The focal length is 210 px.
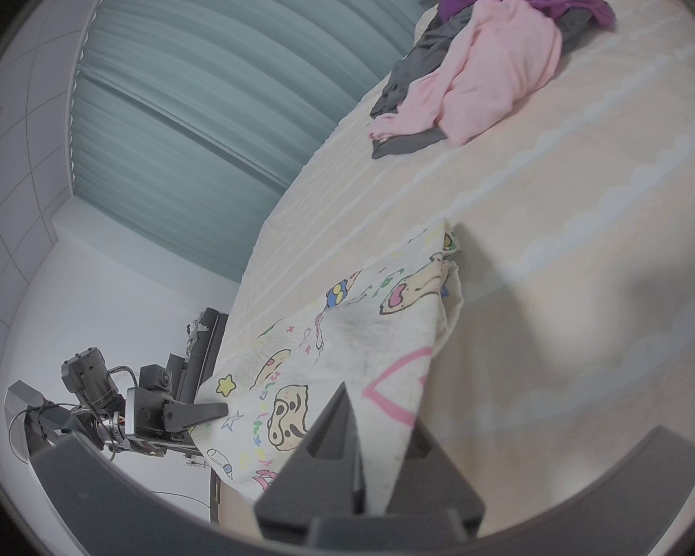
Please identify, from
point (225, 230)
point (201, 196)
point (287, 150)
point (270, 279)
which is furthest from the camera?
point (225, 230)

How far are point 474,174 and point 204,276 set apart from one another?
2.840 meters

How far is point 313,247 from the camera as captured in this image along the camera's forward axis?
0.390 metres

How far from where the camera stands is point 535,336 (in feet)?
0.273

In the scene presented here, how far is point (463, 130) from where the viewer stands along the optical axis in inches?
6.69

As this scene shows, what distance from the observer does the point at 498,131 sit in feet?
0.475

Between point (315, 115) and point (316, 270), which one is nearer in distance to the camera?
point (316, 270)

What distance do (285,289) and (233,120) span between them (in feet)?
4.835

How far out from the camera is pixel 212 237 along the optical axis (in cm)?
196.8

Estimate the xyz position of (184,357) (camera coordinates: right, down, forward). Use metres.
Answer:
(-1.932, 0.942, 2.060)

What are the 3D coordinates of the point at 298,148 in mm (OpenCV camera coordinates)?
(-364, -917, 1337)

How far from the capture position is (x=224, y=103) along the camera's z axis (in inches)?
40.77

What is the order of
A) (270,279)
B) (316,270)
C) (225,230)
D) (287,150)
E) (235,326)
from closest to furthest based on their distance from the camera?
(316,270)
(270,279)
(235,326)
(287,150)
(225,230)

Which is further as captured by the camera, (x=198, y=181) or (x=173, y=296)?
(x=173, y=296)

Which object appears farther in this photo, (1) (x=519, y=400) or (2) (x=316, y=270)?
(2) (x=316, y=270)

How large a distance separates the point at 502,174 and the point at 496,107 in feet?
0.267

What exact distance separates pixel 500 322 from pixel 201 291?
278.3 cm

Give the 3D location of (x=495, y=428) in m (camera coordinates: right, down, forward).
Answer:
(0.075, 0.079, 0.080)

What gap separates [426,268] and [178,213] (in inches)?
95.40

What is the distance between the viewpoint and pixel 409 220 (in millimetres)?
202

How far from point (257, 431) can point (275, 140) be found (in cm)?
164.2

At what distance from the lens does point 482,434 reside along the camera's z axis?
0.083 metres

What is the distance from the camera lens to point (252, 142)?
1.281 m
